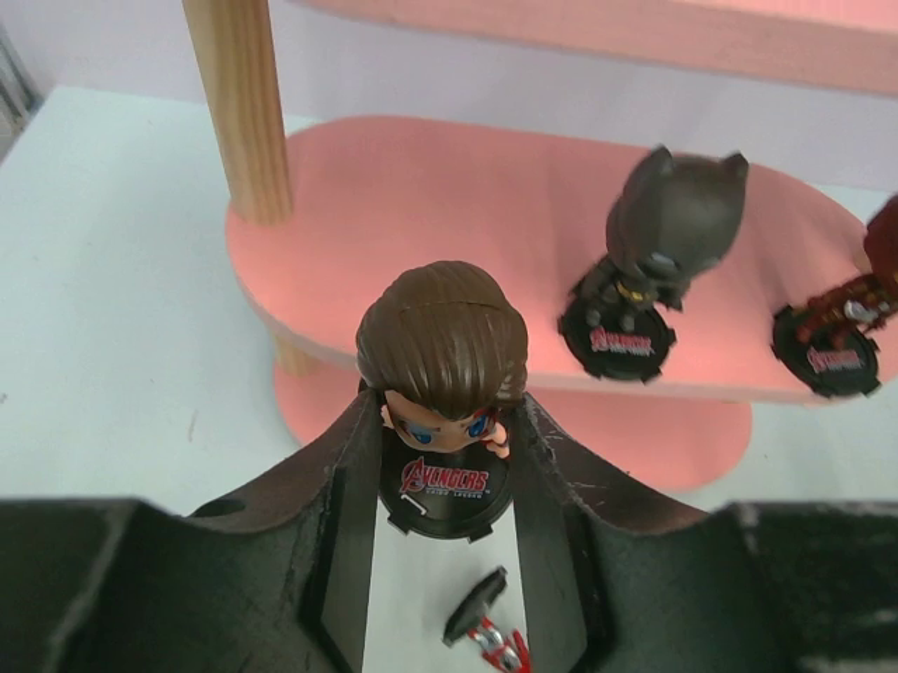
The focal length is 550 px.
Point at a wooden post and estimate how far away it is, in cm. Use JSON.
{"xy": [229, 28], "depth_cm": 19.9}
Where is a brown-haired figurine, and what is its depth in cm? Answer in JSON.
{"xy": [441, 342], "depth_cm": 12.8}
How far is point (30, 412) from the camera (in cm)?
40.0
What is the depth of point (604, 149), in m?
0.360
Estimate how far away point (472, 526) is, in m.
0.187
